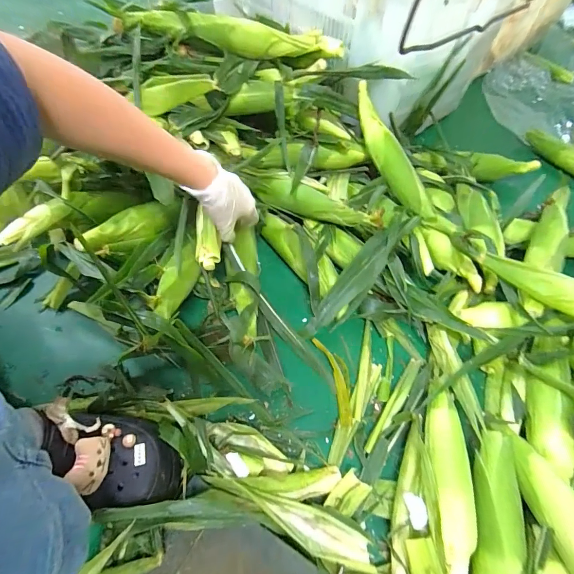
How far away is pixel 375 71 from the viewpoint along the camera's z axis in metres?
0.638

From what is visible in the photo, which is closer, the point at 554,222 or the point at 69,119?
the point at 69,119

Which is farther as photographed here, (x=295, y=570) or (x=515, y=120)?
(x=515, y=120)

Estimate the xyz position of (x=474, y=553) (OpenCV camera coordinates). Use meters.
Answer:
(0.214, 0.305, 0.392)

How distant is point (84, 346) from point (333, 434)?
1.350 ft

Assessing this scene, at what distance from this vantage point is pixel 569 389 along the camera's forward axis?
46.0 cm

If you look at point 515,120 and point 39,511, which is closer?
point 39,511

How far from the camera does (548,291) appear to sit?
1.671 feet

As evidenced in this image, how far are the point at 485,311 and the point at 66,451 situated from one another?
61.0 cm

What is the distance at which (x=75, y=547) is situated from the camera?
0.280 m

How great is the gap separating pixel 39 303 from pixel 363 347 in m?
0.542

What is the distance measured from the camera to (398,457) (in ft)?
1.571

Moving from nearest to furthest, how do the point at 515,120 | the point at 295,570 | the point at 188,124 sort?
1. the point at 295,570
2. the point at 188,124
3. the point at 515,120

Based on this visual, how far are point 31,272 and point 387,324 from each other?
62.7 cm

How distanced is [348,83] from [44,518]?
75.9 cm

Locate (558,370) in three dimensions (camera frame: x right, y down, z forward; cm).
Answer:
(38.0, 11.7, 48.0)

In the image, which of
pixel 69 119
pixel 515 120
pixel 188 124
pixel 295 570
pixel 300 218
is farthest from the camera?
pixel 515 120

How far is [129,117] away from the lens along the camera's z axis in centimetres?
34.3

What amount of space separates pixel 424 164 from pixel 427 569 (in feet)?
2.393

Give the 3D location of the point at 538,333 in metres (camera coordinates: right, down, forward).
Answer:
(0.362, 0.067, 0.492)

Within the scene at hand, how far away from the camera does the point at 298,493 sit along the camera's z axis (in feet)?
1.398

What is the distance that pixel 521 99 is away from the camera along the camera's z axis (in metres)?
1.012

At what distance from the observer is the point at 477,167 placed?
729 mm
